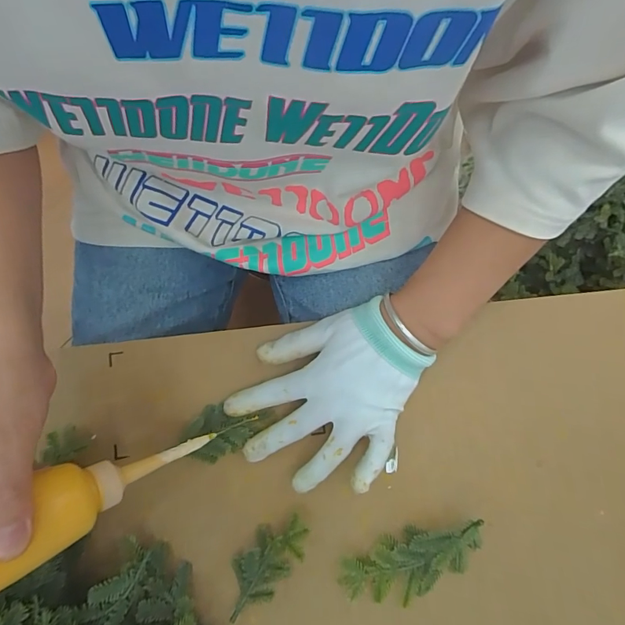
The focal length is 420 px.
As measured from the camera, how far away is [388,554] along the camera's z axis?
1.075 feet

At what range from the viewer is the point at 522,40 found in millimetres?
254

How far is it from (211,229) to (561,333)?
0.332 metres

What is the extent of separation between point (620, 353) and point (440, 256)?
207 mm

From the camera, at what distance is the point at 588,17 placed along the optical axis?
0.209 metres

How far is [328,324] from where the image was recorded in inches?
13.97

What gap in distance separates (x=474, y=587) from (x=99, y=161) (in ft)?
1.583

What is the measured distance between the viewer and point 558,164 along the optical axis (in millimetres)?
273

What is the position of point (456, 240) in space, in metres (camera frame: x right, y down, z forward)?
(0.106, -0.053, 0.313)

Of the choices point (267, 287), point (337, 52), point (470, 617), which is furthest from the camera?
point (267, 287)

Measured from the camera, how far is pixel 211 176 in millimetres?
334

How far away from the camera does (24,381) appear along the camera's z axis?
0.253 metres

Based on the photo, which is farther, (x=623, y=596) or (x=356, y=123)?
(x=623, y=596)

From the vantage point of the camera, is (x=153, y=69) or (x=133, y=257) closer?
(x=153, y=69)

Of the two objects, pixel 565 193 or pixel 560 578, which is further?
pixel 560 578

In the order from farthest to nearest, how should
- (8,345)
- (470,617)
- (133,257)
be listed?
(133,257) > (470,617) > (8,345)

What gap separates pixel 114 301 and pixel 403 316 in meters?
0.282

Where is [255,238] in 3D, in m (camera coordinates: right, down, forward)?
(-0.052, -0.067, 0.386)

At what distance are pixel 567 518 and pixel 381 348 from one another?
0.218 meters

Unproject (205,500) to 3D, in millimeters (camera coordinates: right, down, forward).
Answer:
(-91, 161, 360)

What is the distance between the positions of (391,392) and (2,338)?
27.0 centimetres

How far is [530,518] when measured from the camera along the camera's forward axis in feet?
1.164

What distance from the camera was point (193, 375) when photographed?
380 millimetres
